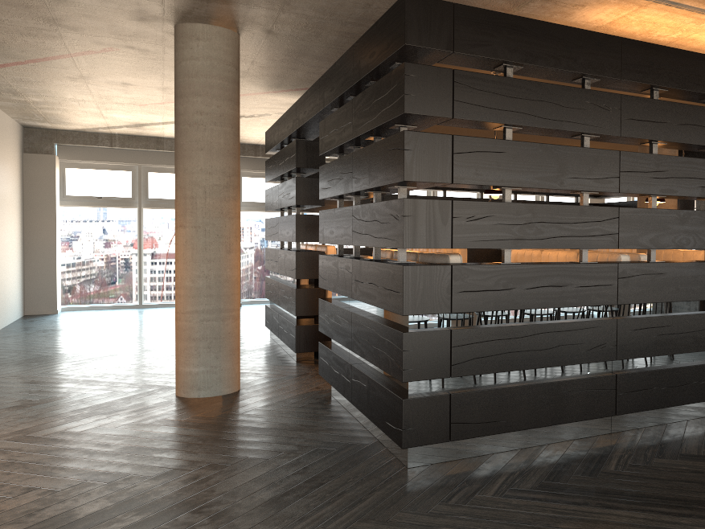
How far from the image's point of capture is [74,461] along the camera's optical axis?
473cm

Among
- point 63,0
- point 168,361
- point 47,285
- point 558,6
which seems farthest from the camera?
point 47,285

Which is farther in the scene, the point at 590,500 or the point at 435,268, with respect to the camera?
the point at 435,268

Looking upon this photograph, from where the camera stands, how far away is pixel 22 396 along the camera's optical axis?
6711 mm

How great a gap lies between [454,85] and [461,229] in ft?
2.79

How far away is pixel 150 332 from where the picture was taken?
10.6 metres

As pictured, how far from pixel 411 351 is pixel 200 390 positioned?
2.83 meters

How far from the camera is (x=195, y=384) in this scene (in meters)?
6.29

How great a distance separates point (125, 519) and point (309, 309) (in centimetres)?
395

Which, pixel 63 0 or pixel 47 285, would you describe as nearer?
pixel 63 0

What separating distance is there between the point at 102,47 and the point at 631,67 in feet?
16.7

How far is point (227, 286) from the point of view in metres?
6.33

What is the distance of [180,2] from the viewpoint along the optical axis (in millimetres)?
5648

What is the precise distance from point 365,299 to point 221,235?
76.7 inches

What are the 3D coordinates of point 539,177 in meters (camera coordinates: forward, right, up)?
(4.12, 1.15, 0.56)

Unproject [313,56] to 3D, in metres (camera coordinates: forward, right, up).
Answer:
(6.92, -0.35, 2.01)

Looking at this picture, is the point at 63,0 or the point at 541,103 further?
the point at 63,0

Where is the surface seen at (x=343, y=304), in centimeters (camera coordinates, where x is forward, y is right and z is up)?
(563, -5, -32)

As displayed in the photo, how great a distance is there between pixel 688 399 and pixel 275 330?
5555 millimetres

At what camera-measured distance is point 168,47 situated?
705 cm

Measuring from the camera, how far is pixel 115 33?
6.73m

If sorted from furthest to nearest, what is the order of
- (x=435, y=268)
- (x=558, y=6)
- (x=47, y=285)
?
(x=47, y=285) > (x=558, y=6) > (x=435, y=268)

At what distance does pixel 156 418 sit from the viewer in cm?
567
